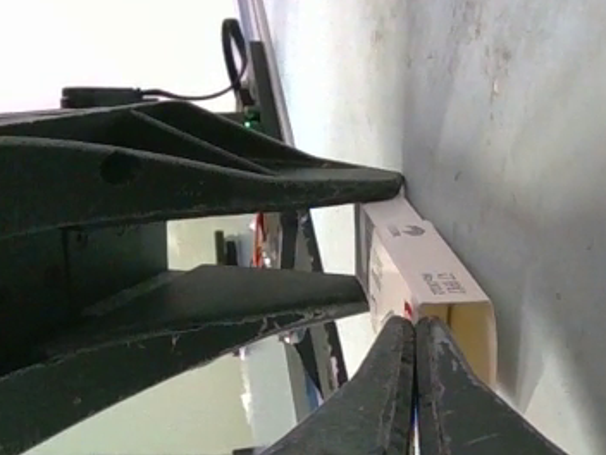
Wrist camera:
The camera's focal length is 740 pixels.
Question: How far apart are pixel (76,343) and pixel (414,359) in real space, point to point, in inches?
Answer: About 4.2 in apart.

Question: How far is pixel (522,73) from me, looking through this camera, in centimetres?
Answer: I'd estimate 13.7 cm.

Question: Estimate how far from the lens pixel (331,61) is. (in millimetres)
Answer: Depth: 320 mm.

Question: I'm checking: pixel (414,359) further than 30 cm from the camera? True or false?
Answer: False.

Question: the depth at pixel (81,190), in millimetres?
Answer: Pixel (81,190) sits about 179 mm away.

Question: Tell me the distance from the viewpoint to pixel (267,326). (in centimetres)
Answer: Pixel (267,326) sits about 20.7 cm away.

